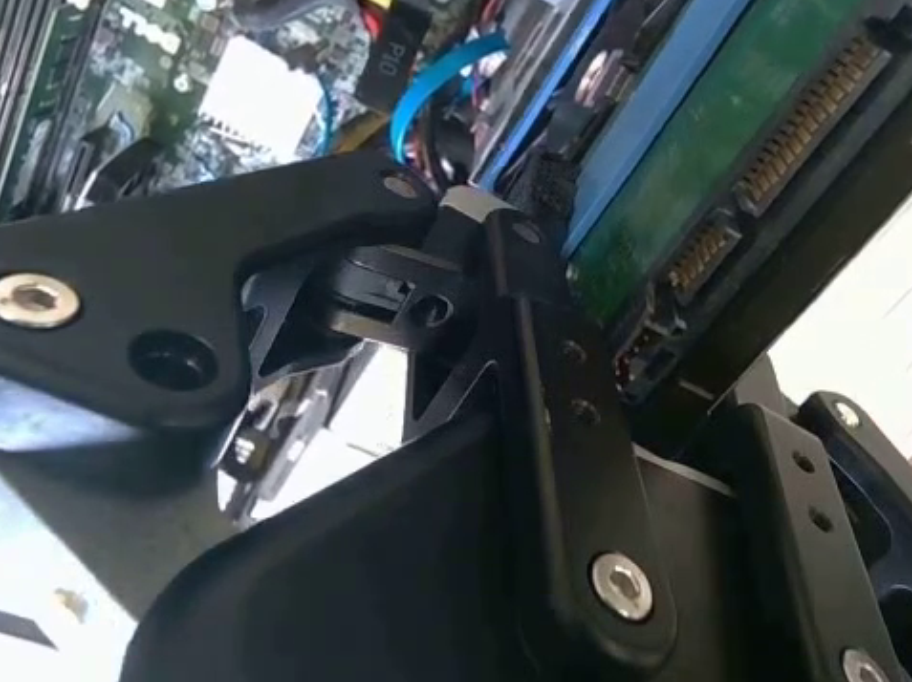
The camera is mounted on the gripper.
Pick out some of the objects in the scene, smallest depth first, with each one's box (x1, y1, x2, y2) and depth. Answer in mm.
1. blue cable: [390, 32, 509, 162]; 249 mm
2. black cable: [419, 101, 453, 195]; 291 mm

